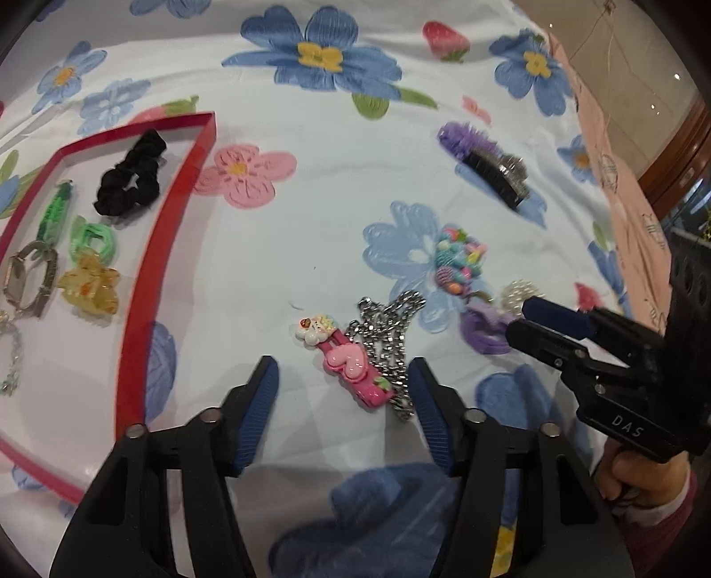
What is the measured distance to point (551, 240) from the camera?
0.866ft

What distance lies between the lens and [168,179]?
0.568 feet

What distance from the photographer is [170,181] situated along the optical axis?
173 mm

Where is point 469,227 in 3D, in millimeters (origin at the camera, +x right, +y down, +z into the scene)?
(114, -59, 223)

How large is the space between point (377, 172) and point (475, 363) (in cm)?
17.2

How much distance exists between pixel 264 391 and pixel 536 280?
253mm

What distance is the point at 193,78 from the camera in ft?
0.738

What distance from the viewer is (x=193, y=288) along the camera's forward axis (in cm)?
14.1

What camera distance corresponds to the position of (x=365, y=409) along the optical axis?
0.132 metres

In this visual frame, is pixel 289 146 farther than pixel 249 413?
Yes

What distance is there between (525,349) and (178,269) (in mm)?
210

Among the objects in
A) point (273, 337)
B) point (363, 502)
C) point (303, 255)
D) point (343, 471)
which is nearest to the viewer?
point (363, 502)

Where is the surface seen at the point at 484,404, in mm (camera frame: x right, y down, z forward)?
(77, 61, 127)

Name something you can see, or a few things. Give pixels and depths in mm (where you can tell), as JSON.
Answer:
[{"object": "silver chain", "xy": [387, 343]}, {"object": "watch", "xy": [29, 278]}, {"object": "green clip", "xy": [56, 214]}, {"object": "flowered bedsheet", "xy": [311, 214], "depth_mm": 185}, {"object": "pink heart clip", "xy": [349, 363], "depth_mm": 132}, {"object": "red tray", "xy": [156, 249], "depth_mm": 124}]

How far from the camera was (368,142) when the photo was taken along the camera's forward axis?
0.792 ft

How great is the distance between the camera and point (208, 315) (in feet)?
0.446

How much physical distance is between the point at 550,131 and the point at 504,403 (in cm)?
64.3

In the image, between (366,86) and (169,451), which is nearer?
(169,451)
